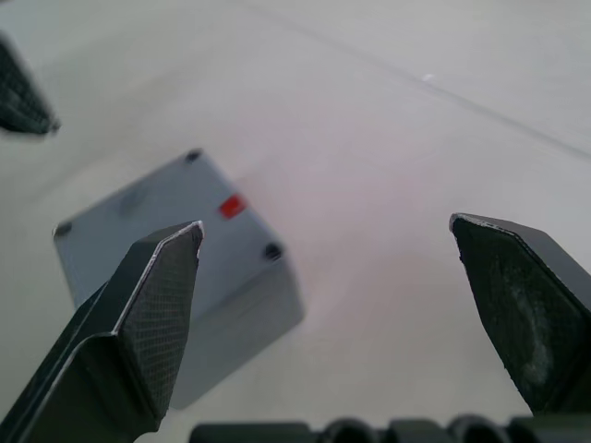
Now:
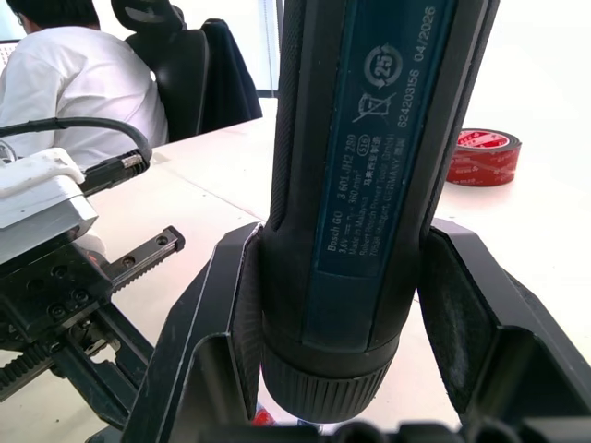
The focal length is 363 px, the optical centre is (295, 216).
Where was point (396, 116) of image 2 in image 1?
moved
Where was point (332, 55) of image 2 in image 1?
moved
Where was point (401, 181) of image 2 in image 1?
moved
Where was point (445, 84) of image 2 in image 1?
moved
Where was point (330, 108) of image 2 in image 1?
moved
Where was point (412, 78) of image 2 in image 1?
moved
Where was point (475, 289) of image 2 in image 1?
on the gripper
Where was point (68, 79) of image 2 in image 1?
out of view
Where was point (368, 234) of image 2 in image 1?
moved
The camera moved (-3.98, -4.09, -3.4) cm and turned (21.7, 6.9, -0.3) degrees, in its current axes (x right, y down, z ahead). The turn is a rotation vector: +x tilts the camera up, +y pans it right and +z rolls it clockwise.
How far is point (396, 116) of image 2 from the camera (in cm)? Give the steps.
Match in image 1: it moved, so can't triangulate
Estimated depth ≈ 6.0 cm
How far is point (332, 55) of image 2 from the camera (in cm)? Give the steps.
Match in image 1: it moved, so can't triangulate
Estimated depth ≈ 5.9 cm
